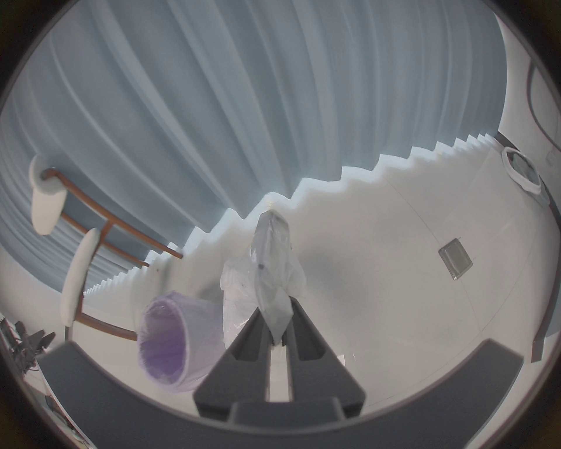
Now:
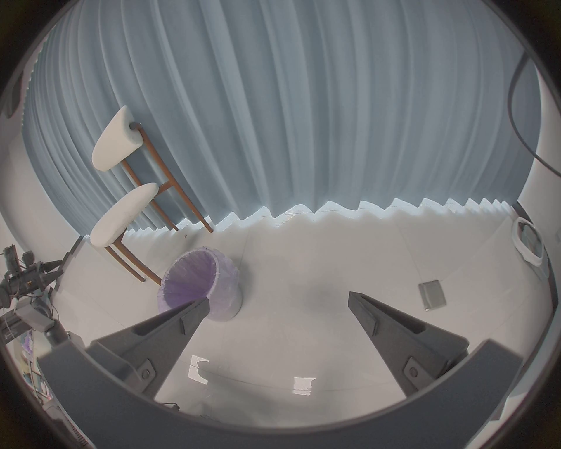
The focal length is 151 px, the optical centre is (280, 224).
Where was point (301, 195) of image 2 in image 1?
[269, 182]
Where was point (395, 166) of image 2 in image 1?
[374, 114]
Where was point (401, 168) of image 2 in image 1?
[381, 116]
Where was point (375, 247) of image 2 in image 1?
[376, 219]
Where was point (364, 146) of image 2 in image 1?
[331, 96]
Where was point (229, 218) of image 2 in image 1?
[194, 236]
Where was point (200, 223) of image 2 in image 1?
[165, 252]
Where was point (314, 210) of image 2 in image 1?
[289, 195]
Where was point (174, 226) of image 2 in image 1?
[143, 263]
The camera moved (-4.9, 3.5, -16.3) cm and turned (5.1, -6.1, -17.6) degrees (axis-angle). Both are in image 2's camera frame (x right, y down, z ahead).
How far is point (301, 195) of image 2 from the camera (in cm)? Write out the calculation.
In image 1: (269, 182)
Lens distortion: small
With the camera's turn undone = (269, 182) rotated by (-5.1, 6.1, 17.6) degrees = (296, 197)
Shift in x = 296 - 301 = -5 px, too small to triangulate
Depth by eye ≈ 80.5 cm
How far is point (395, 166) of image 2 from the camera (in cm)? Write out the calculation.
In image 1: (374, 114)
Lens distortion: too large to triangulate
Depth by eye ≈ 55.5 cm
